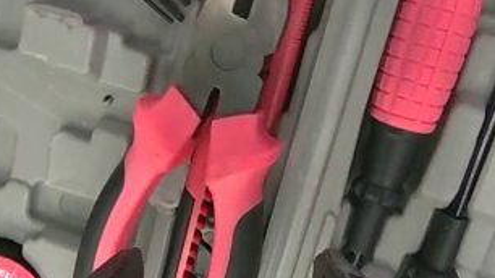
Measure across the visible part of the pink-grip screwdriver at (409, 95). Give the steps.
Actual span: about 2.0 cm
Edge pixels: (375, 84), (444, 107)
Apparent span = sqrt((444 - 375)^2 + (107 - 84)^2) = 73 px
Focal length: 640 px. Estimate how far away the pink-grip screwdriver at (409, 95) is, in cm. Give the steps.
Distance from the camera = focal length * actual span / apparent span = 640 * 2.0 / 73 = 17.5 cm
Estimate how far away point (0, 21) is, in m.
0.212
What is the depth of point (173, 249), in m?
0.206
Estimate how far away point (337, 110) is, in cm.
18.5
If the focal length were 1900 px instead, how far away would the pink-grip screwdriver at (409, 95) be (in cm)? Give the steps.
Distance from the camera = focal length * actual span / apparent span = 1900 * 2.0 / 73 = 52.1 cm
